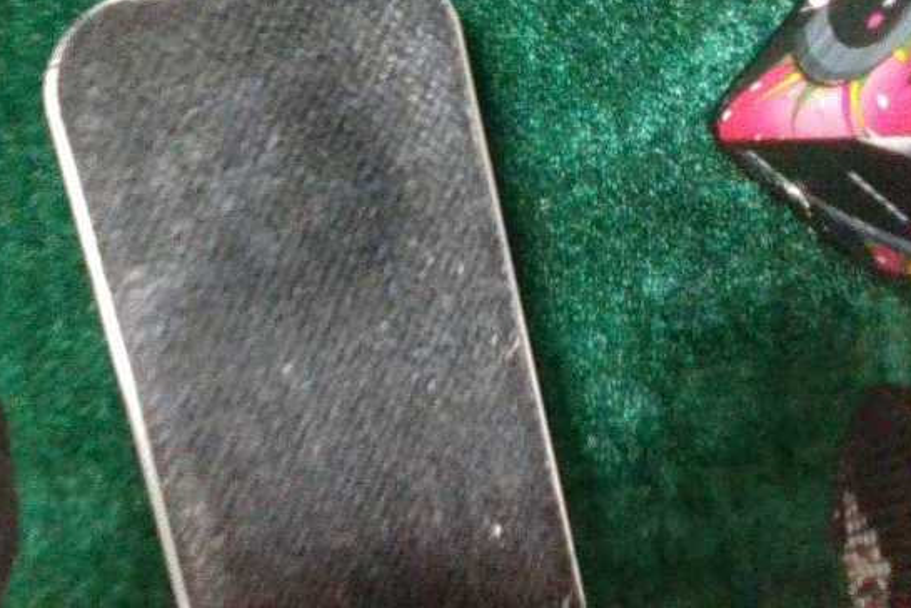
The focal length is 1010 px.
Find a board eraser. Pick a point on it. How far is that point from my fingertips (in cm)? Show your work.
Where the fingertips would meet: at (420, 459), depth ≈ 12.4 cm
Board eraser: at (267, 127), depth ≈ 13.1 cm
Ahead = object depth - fingertip depth = 13.1 - 12.4 = 0.7 cm
Right of the fingertips ≈ -2.0 cm
Down from the fingertips ≈ -4.1 cm
Straight-line distance = √(ahead² + right² + down²) = √(0.7² + (-2.0)² + (-4.1)²) = 4.6 cm
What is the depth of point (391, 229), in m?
0.134
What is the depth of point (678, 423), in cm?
17.6
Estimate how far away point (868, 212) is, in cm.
14.4
